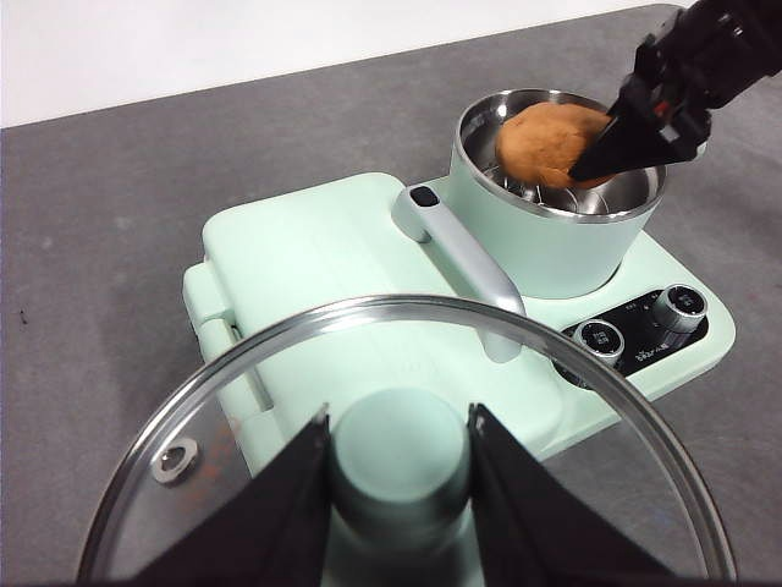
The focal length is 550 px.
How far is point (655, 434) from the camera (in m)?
0.156
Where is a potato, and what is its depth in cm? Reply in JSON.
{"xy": [550, 137], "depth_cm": 40.5}
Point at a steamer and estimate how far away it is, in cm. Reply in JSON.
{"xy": [550, 245], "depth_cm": 38.1}
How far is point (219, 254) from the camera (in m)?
0.387
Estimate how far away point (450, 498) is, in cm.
10.4
